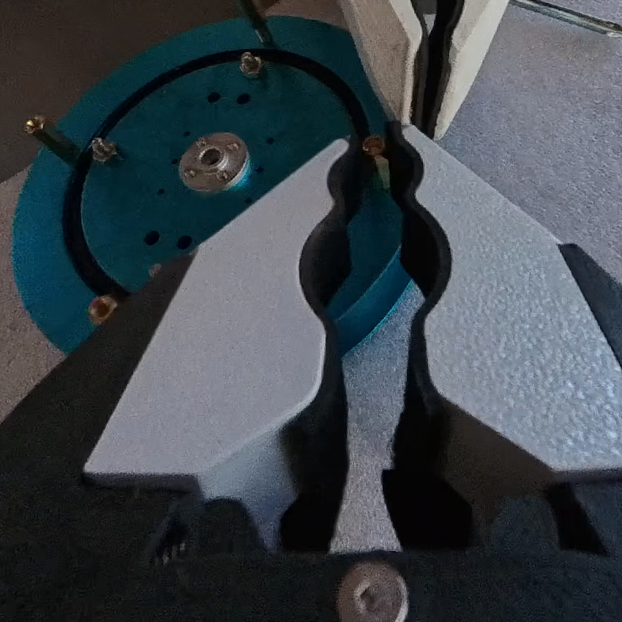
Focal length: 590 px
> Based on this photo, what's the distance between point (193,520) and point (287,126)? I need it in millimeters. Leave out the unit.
123
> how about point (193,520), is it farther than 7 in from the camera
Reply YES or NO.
NO
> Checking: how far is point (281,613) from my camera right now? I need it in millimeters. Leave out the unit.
56
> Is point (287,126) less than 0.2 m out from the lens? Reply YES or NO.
YES
